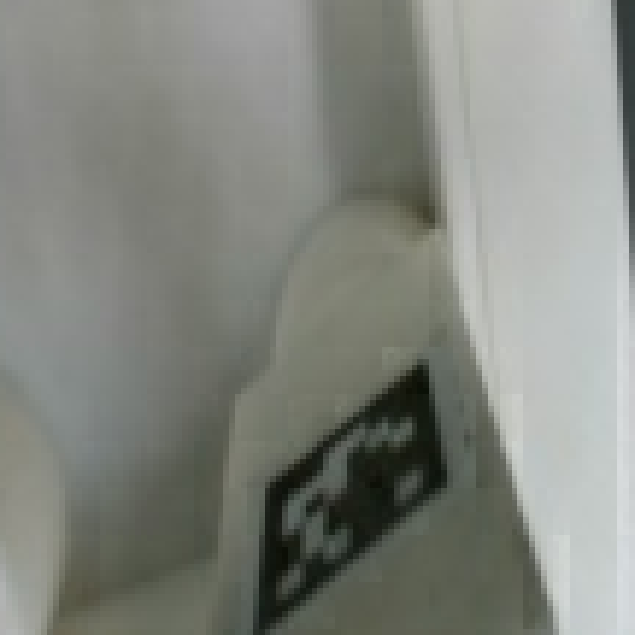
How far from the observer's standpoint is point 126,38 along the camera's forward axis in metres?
0.147

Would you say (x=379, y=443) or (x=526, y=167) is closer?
(x=379, y=443)

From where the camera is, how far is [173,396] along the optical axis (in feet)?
0.513

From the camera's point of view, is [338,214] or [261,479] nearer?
[261,479]

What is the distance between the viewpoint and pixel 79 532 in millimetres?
160

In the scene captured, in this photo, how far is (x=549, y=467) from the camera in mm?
130

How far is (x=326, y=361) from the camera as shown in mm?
120

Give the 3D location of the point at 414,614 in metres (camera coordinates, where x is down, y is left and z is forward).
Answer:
(0.014, -0.008, 0.075)

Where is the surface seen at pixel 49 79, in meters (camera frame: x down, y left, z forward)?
(-0.021, 0.041, 0.148)

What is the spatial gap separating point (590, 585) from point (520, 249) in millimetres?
31

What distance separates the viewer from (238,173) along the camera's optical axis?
0.494ft

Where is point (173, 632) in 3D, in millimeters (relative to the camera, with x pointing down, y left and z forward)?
(28, 23, 149)

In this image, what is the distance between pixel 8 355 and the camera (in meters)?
0.154

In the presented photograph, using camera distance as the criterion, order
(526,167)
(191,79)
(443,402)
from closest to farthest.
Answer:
1. (443,402)
2. (526,167)
3. (191,79)

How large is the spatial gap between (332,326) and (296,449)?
0.021m

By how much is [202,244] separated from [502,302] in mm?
51

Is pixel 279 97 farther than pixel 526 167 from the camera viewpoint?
Yes

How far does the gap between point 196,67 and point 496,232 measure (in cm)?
5.1

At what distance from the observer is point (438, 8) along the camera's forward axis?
12.1 centimetres

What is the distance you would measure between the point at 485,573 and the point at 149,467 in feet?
0.313

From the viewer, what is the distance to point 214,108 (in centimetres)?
14.9

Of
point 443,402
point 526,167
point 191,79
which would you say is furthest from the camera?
point 191,79

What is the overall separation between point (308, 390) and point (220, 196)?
4.0cm
